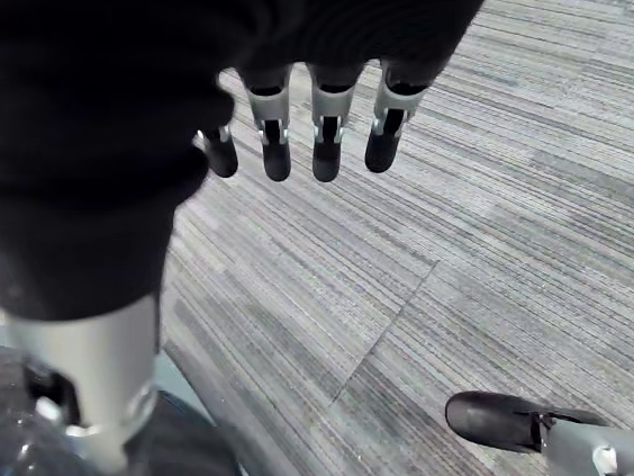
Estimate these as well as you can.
Compare the depth of the surface at (497, 28) and the surface at (590, 147). Which is farther?

the surface at (497, 28)

What is the distance between the camera and the surface at (486, 231)?

55 centimetres

Estimate depth: the surface at (264, 324).

68 centimetres

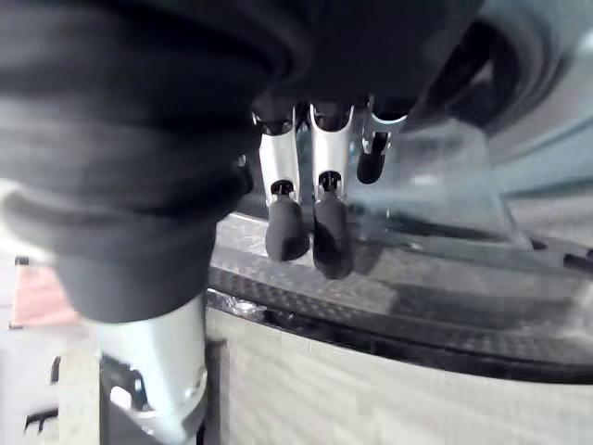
Compare the depth of the surface at (318, 191) and the surface at (177, 383). Which is farther?

the surface at (318, 191)

What is the distance between the camera and the surface at (452, 283)?

17 centimetres

Estimate depth: the surface at (190, 379).

11 centimetres

